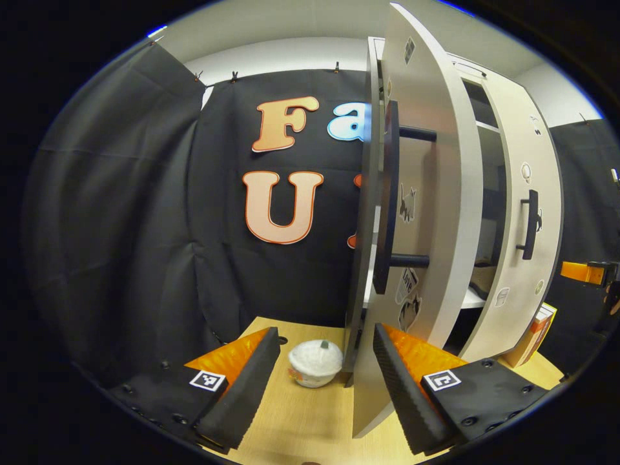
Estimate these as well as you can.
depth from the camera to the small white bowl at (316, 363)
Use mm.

390 millimetres or so.

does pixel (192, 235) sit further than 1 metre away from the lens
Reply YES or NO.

NO

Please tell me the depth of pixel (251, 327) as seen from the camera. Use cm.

79.0 centimetres from the camera.

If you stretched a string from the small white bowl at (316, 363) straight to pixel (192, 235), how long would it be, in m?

Roughly 0.738 metres.

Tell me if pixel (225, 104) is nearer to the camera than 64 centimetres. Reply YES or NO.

NO

